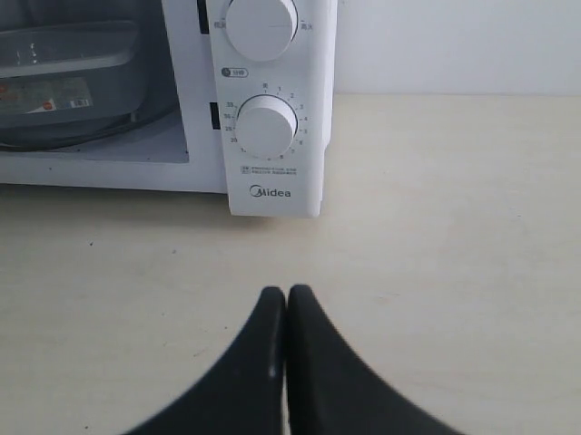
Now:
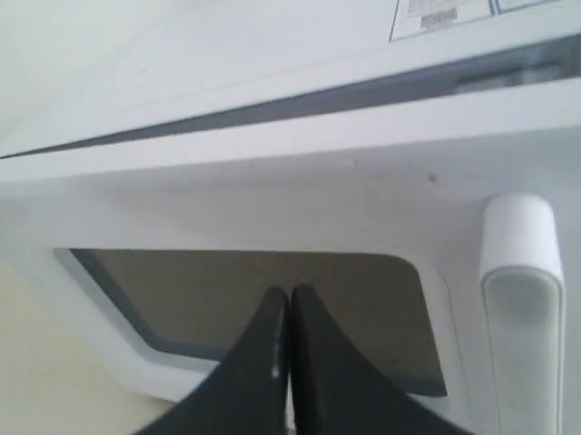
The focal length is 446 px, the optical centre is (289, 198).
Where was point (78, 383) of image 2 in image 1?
out of view
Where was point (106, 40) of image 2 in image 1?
out of view
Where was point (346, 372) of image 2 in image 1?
on the gripper
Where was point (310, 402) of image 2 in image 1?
on the gripper
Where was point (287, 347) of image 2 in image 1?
on the gripper
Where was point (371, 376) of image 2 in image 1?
on the gripper
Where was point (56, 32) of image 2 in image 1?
out of view
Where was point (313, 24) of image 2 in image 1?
out of view
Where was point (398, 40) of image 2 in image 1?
out of view
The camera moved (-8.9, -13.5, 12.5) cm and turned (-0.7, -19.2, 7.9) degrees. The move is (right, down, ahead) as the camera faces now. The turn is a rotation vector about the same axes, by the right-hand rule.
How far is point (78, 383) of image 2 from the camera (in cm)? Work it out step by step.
Same point in image 1: out of view, so can't triangulate
Depth ≈ 46.4 cm
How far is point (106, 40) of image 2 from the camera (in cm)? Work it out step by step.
Same point in image 1: out of view, so can't triangulate
Depth ≈ 56.9 cm
